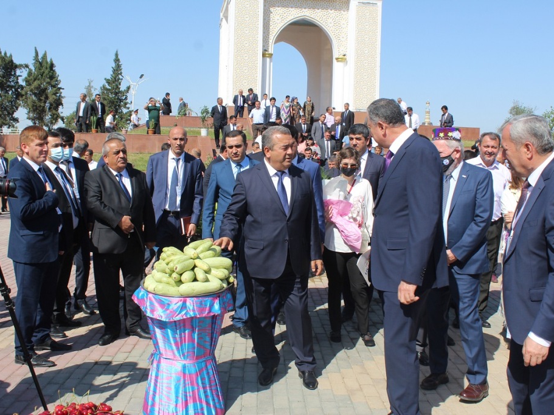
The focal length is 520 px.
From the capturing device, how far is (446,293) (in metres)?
4.57

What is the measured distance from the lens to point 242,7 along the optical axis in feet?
93.4

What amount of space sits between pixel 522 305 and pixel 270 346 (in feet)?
7.75

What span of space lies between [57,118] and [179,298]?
60.5 m

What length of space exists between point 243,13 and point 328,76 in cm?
759

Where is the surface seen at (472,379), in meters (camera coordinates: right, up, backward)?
(1.64, -1.44, -4.36)

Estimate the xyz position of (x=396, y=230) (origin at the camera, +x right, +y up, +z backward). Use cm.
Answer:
(83, -16, -363)

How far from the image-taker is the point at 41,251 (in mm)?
4937

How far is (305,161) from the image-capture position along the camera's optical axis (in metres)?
6.10

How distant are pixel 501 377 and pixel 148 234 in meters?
3.86

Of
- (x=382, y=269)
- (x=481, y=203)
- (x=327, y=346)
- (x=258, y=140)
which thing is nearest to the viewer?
(x=382, y=269)

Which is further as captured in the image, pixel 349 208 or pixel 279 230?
pixel 349 208

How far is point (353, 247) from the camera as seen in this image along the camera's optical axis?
5.65m

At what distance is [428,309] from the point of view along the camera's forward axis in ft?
15.2

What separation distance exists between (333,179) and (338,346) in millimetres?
1823

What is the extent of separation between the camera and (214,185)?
246 inches

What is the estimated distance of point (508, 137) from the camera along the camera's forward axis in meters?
3.01

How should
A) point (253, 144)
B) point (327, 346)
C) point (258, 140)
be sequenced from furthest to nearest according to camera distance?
point (258, 140) → point (253, 144) → point (327, 346)

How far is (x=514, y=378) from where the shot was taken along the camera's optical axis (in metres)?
3.16

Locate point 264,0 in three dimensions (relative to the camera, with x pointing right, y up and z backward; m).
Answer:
(-0.71, 11.47, -28.93)

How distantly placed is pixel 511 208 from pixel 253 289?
3.61 m

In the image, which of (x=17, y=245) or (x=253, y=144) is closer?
(x=17, y=245)

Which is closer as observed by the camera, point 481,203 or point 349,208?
point 481,203
